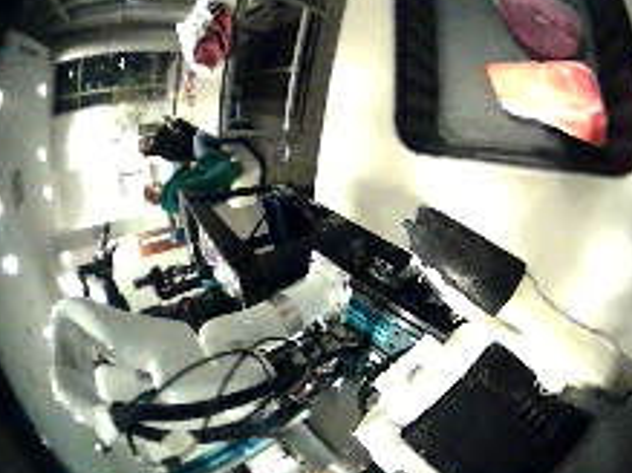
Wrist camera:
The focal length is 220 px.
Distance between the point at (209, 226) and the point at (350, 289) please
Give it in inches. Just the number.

26.5

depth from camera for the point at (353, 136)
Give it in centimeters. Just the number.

44.4

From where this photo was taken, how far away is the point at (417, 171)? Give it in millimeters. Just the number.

356

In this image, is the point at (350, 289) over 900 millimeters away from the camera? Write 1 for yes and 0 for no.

0

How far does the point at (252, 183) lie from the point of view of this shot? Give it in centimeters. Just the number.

203.5

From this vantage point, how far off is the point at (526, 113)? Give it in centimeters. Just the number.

15.9

